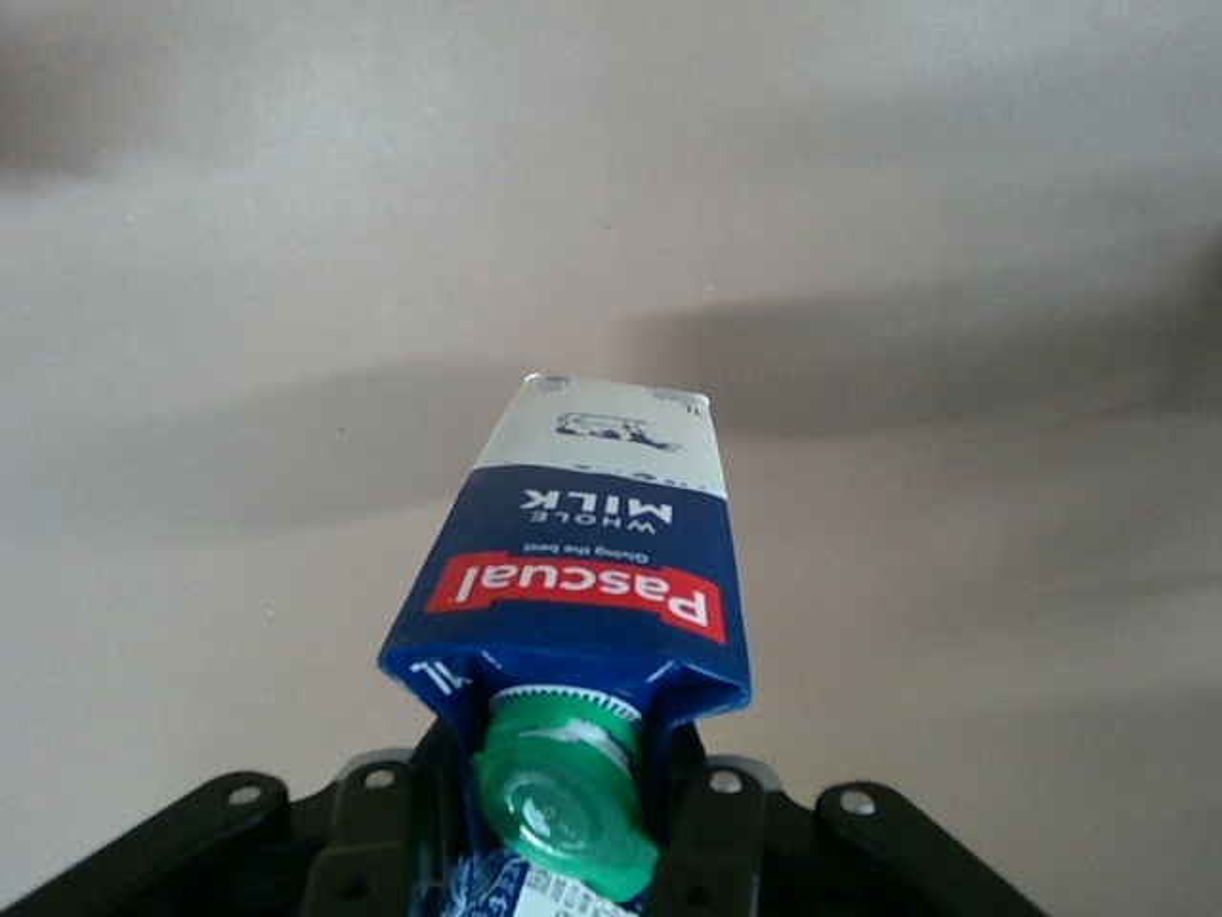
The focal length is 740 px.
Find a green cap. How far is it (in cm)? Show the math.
Location: (554, 765)
Edges: (486, 745), (641, 818)
Size in pixels = √((641 - 486)² + (818 - 745)²) = 171 px
Actual size ≈ 2.8 cm
Depth = focal length · actual size / size in pixels = 740 · 2.8 / 171 = 12.1 cm
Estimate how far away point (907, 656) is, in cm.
53.5
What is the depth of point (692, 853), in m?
0.09
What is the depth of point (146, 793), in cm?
58.6
